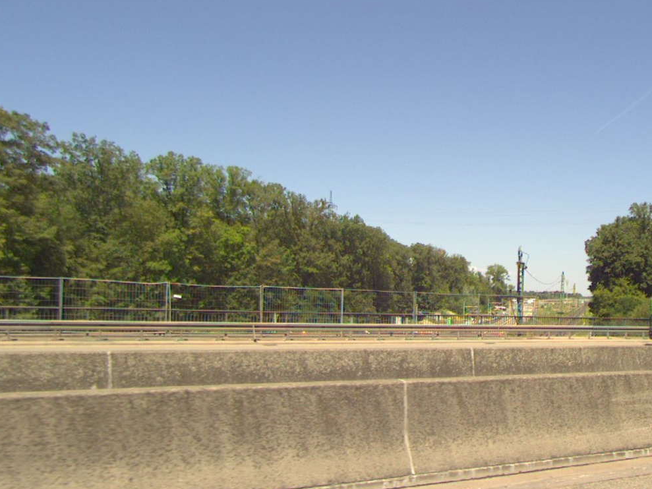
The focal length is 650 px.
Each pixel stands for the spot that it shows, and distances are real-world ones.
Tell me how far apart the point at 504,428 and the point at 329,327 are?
860 inches

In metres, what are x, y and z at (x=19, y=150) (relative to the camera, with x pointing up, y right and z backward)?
(9.22, -31.78, -75.26)

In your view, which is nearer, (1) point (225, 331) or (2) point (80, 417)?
(2) point (80, 417)

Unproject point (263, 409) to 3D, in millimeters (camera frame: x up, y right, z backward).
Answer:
(-1231, -473, -5050)

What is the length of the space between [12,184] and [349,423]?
72.5m

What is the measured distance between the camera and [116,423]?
4.71 metres

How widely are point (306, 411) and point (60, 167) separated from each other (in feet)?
289

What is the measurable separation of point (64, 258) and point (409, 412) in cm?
7495

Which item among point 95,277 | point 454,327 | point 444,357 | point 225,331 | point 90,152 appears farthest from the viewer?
point 90,152

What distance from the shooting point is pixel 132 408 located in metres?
4.71

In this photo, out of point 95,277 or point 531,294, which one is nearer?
point 531,294

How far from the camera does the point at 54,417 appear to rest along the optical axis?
15.0 ft

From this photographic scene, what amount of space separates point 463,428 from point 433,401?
384mm

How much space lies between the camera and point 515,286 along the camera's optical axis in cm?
3950

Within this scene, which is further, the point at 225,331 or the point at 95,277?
the point at 95,277

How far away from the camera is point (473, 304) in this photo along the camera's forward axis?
98.5 ft

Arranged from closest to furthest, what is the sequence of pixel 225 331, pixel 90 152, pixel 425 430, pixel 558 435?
pixel 425 430, pixel 558 435, pixel 225 331, pixel 90 152

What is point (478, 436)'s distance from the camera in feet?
18.5

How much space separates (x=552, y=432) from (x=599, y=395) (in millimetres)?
798

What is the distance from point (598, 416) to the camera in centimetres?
629

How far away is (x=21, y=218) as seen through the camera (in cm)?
6935

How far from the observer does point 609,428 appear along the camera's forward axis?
6240 mm

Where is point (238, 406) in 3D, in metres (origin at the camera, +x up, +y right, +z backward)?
(-1.18, -0.65, -4.99)
